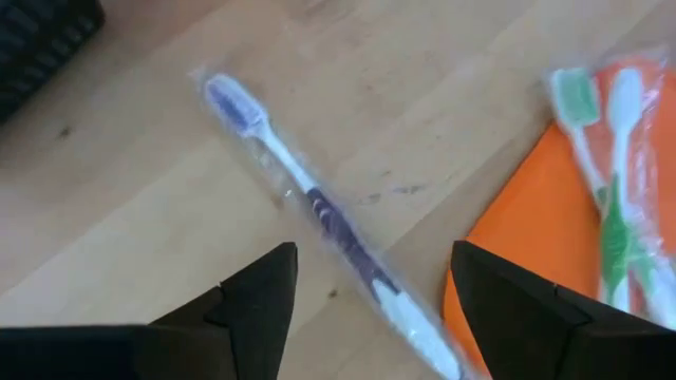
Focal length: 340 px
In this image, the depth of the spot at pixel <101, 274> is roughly 5.7 in.
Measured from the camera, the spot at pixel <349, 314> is 6.3 in away.
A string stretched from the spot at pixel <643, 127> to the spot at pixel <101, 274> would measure 11.2 in.
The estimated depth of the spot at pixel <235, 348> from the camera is 2.4 in.
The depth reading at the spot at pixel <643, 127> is 7.5 in.
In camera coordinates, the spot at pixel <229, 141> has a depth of 6.2 in.
